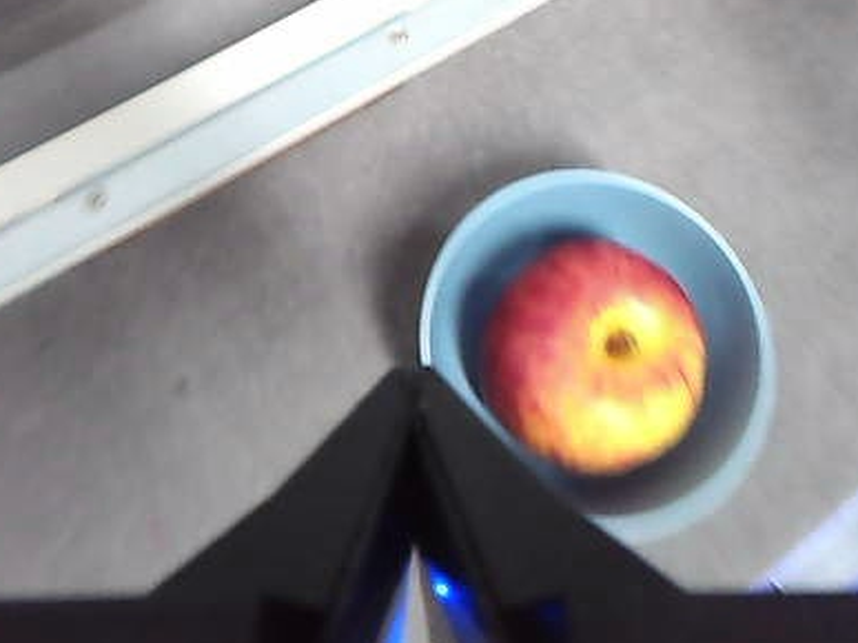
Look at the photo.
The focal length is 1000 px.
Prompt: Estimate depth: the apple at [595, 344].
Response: ~33cm.

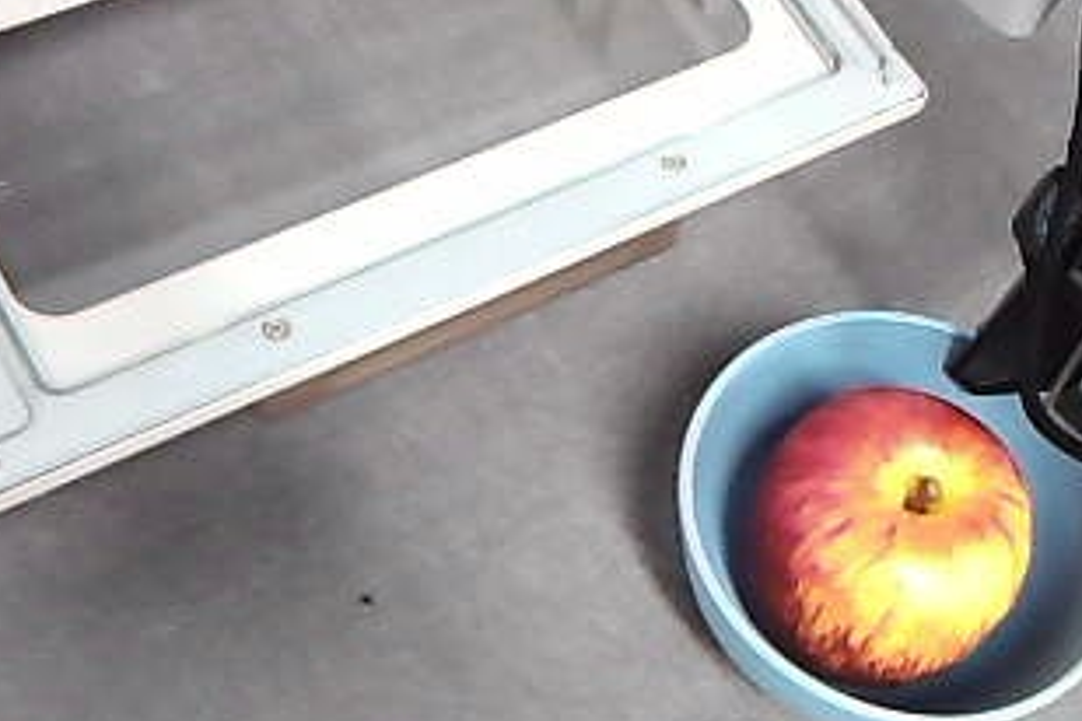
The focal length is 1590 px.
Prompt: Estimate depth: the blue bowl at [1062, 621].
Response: ~42cm.

